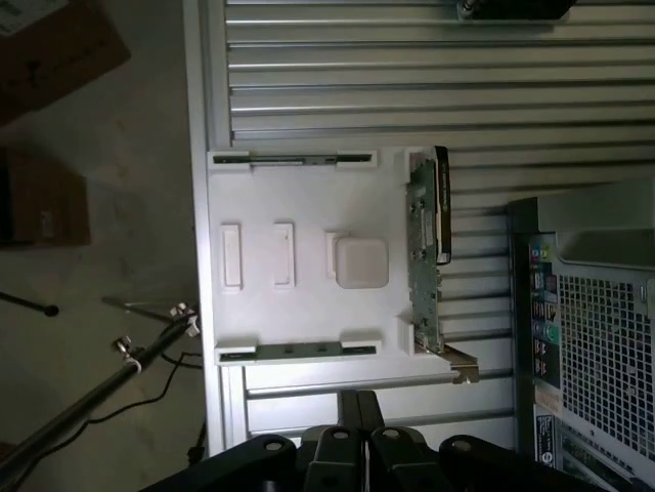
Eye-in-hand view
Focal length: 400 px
- the point at [164, 43] distance to camera: 117.9 cm.
- camera-nearest of the point at [479, 298] and the point at [31, 209]: The point at [479, 298].
- the point at [325, 302] ↔ the point at [31, 209] distance: 88.4 cm.
- the point at [233, 244] z distance from camera: 35.6 cm.
- estimated depth of the point at [135, 220]: 118.3 cm.
- viewer distance to the point at [101, 128]: 117.9 cm.
- the point at [233, 244] ↔ the point at [135, 220] distance: 96.0 cm.
